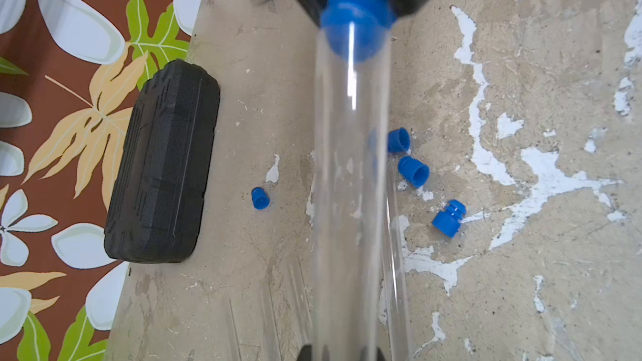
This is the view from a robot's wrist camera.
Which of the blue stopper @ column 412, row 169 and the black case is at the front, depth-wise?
the blue stopper
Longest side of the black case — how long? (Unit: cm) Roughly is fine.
approx. 24 centimetres
